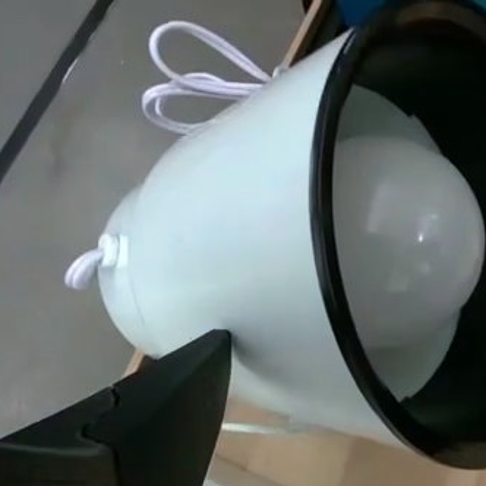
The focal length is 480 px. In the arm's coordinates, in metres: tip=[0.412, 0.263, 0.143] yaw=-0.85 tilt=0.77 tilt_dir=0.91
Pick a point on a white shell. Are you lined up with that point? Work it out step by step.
White shell: at (236, 316)
Spot straight below the gripper: (356, 350)
Error right in the image ≈ -0.026 m
Error up in the image ≈ 0.007 m
Image right, in the arm's axes = (cos(yaw), sin(yaw)) = (cos(-0.85), sin(-0.85)) = (0.660, -0.751)
Image up, in the arm's axes = (-sin(yaw), cos(yaw)) = (0.751, 0.660)
Move = error right * image right + error up * image up = -0.026 * (0.660, -0.751) + 0.007 * (0.751, 0.660) = (-0.012, 0.024) m
Target = tip + move = (0.412, 0.263) + (-0.012, 0.024) = (0.400, 0.287) m
Length of the move = sqrt((-0.012)^2 + 0.024^2) = 0.027 m
Lined up (within 0.02 m)? 0.027 >= 0.02, so no
